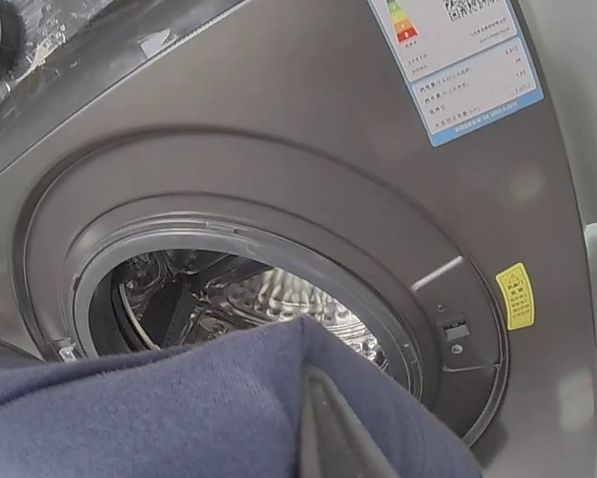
### The spot at pixel (367, 159) — depth? Round it.
21cm

### Determine the distance from the spot at pixel (324, 123) to the spot at pixel (15, 289). Round it.
36cm

### From where this photo was taken, how far away is the spot at pixel (392, 175)? Round it.
21cm

### When you look at this picture and think about how far things are from the camera, which would you say is nearer, the spot at pixel (485, 344) or the spot at pixel (224, 18)?
the spot at pixel (224, 18)

### Distance of the spot at pixel (485, 344) relative to the spot at pixel (224, 18)? Round it.
28cm

### Guess how far the spot at pixel (324, 123) is from the lens. Round it.
20cm

### What's the camera depth reading for the spot at pixel (15, 289)? Round it.
35cm

